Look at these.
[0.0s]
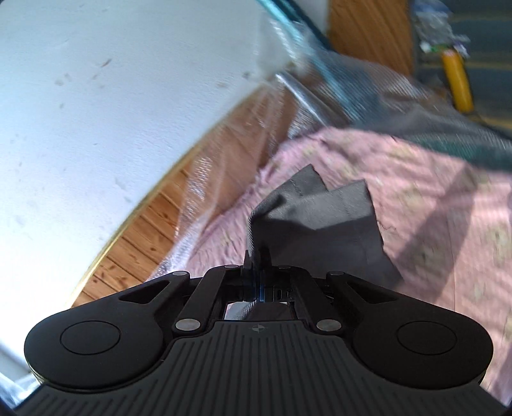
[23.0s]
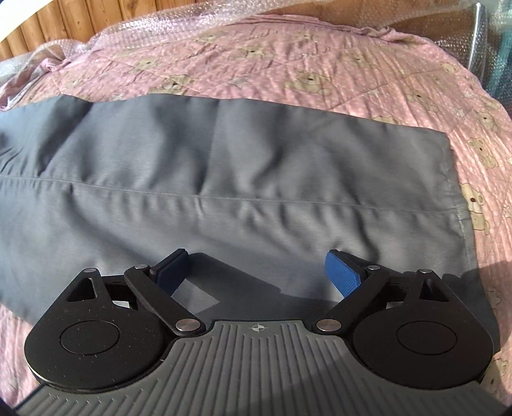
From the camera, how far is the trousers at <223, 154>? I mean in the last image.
I'd say 17.9 cm.
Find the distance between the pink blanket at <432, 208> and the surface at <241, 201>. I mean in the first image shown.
approx 52.4 cm
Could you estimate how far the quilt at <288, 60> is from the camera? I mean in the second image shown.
Roughly 26.8 cm from the viewpoint.
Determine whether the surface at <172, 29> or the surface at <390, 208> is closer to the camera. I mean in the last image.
The surface at <390, 208>, I think.
